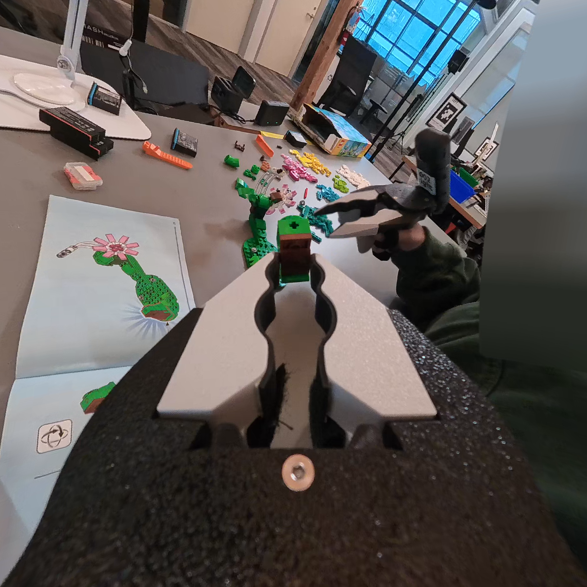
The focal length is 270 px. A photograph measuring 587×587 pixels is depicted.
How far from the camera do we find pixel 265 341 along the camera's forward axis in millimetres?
82

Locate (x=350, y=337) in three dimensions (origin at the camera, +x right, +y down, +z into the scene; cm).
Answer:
(1.8, 1.3, 8.4)

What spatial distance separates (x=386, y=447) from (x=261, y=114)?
0.815 metres

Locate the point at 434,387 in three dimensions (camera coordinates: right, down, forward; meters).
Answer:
(0.036, 0.024, 0.070)

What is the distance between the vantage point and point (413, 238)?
0.381 metres

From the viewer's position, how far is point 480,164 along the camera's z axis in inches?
144.83

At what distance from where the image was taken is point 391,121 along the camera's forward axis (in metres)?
4.820

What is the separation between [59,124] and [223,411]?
435 mm

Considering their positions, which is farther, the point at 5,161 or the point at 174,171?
the point at 174,171

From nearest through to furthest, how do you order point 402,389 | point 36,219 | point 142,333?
1. point 402,389
2. point 142,333
3. point 36,219

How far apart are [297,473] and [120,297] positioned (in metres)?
0.258

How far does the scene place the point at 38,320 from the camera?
0.208 m

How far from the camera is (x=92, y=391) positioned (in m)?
0.199

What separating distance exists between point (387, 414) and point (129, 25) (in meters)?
3.965

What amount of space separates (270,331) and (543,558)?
11.40 inches

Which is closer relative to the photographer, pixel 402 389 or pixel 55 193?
pixel 402 389

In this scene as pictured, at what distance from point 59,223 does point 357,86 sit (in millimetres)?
3157

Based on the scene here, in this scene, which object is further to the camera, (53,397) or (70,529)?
(53,397)

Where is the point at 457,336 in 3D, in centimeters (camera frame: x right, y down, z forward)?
(19.8, 5.1, 32.9)

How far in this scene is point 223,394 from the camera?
0.224ft

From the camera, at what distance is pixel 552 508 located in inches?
6.74

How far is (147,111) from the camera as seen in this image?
1.781ft

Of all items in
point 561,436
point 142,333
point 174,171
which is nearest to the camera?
point 561,436
